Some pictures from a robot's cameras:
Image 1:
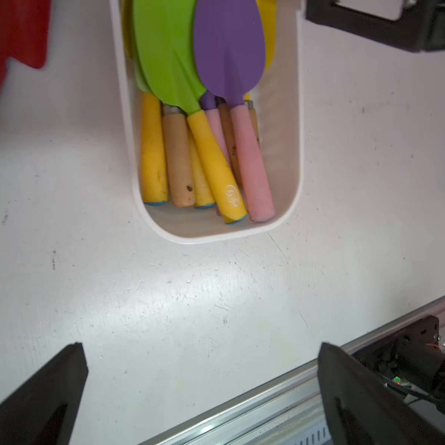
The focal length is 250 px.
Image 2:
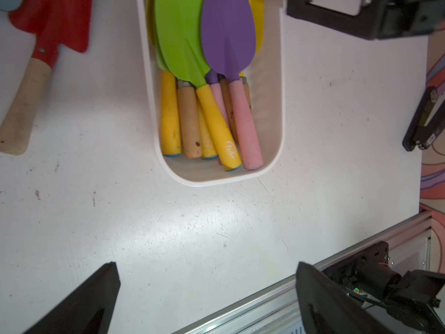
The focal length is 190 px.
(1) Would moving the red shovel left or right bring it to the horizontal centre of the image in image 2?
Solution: right
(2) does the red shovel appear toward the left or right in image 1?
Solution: left
